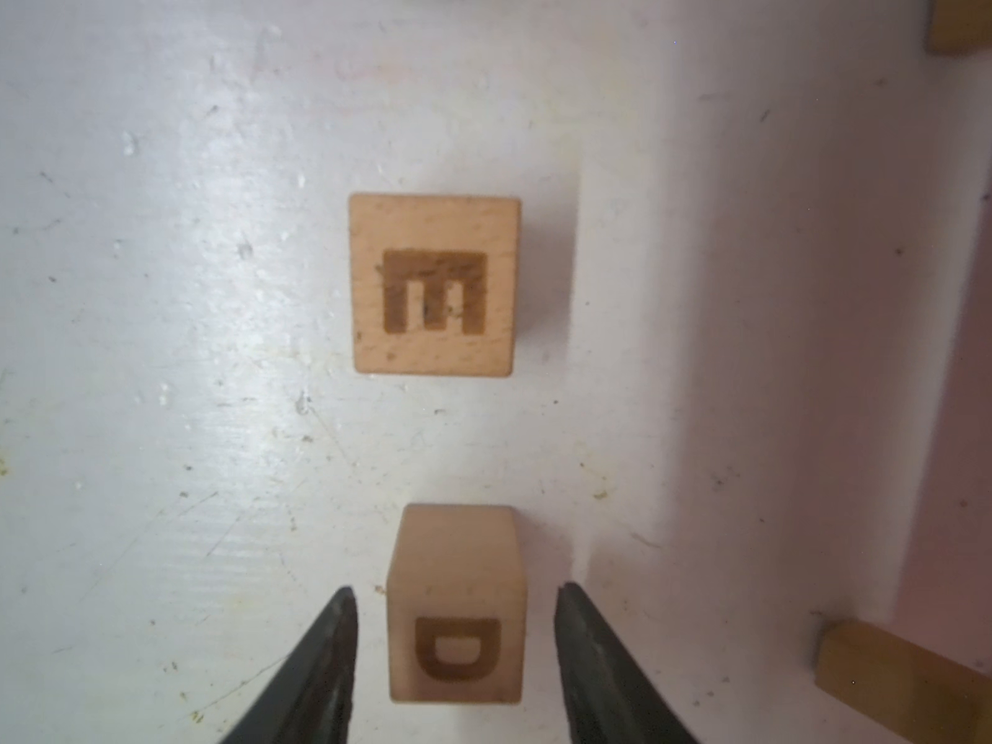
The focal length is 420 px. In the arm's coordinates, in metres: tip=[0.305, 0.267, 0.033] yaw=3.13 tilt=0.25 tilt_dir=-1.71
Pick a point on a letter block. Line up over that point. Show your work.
Letter block: pixel (454, 580)
Going straight down, the gripper lands at: (466, 609)
Offset right in the image ≈ -0.003 m
Offset up in the image ≈ 0.010 m
Image right, in the arm's axes = (cos(yaw), sin(yaw)) = (cos(3.13), sin(3.13)) = (-1.000, 0.012)
Image up, in the arm's axes = (-sin(yaw), cos(yaw)) = (-0.012, -1.000)
Move = offset right × image right + offset up × image up = -0.003 × (-1.000, 0.012) + 0.010 × (-0.012, -1.000) = (0.003, -0.010) m
New position = tip + move = (0.305, 0.267) + (0.003, -0.010) = (0.308, 0.257) m
Length of the move = √(0.003² + (-0.010)²) = 0.010 m
Already lined up (within 0.02 m)? 0.010 < 0.02, so yes
